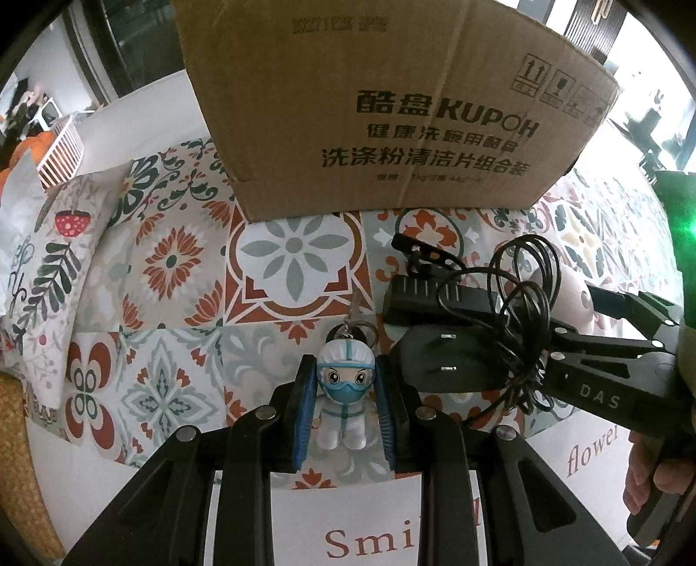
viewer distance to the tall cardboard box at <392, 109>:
96 mm
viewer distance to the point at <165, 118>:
229 mm
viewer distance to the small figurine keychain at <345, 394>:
104 mm
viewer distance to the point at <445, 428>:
68 mm
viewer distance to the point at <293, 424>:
74 mm
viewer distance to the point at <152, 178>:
190 mm
